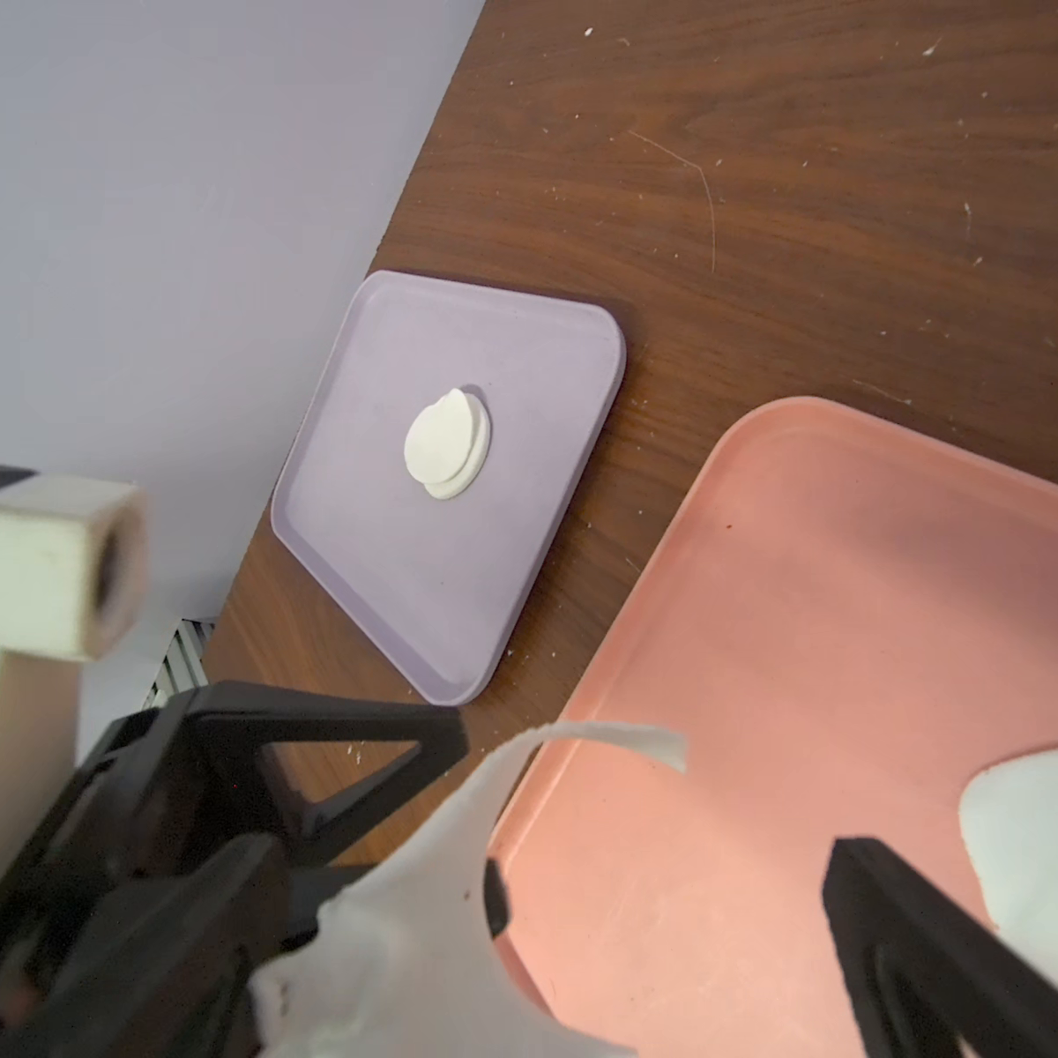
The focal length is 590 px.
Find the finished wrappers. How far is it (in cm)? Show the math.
Pixel: (444, 443)
Opposite edges: (415, 479), (485, 408)
Size in the image = sqrt((485 - 415)^2 + (479 - 408)^2) = 100 px
True size: about 6.5 cm
Depth = focal length * true size / size in the image = 590 * 6.5 / 100 = 38.4 cm
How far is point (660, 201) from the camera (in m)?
0.333
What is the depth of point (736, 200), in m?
0.301
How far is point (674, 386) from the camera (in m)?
0.296
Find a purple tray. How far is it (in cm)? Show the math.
Pixel: (387, 567)
Opposite edges: (362, 630), (508, 291)
Size in the image = sqrt((508 - 362)^2 + (630 - 291)^2) = 369 px
True size: about 23.4 cm
Depth = focal length * true size / size in the image = 590 * 23.4 / 369 = 37.4 cm
